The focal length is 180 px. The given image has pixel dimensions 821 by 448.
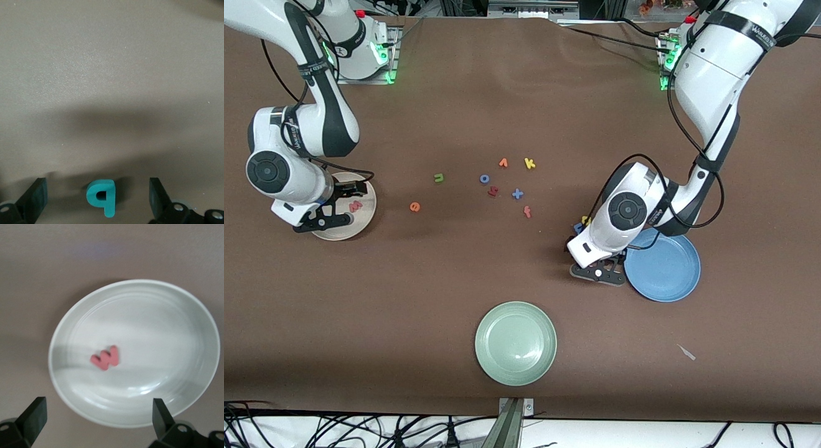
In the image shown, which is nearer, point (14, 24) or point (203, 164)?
point (14, 24)

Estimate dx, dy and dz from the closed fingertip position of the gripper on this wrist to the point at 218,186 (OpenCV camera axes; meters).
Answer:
(0.112, 0.006, 0.006)

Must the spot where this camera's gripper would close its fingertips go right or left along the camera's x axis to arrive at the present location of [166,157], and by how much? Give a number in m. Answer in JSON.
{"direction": "right", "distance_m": 0.062}

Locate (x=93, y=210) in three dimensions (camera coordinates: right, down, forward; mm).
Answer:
(-16, 90, 163)

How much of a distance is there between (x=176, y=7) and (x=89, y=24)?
7.6 centimetres

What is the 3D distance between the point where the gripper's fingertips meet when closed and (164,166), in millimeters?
62

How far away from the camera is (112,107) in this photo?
157mm

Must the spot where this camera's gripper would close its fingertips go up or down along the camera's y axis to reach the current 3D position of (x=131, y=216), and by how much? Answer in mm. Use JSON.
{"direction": "down", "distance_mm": 33}

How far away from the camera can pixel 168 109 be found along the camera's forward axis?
0.161 meters

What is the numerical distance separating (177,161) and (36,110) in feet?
0.438

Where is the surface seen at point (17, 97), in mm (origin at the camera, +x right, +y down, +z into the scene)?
(-80, -12, 151)

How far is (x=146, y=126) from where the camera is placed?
160mm

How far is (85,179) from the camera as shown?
16.0cm

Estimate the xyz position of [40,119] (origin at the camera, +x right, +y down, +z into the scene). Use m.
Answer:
(-0.061, 0.007, 0.153)

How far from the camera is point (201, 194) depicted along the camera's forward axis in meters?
0.169

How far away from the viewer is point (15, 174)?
0.154m

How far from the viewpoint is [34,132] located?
0.154 m

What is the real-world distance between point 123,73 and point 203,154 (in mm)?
104

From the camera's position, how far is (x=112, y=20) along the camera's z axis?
15.2 cm

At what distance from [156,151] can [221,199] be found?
0.080m

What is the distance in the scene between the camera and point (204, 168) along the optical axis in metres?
0.167

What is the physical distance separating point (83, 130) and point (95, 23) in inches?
3.55

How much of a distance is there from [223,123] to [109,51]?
121mm
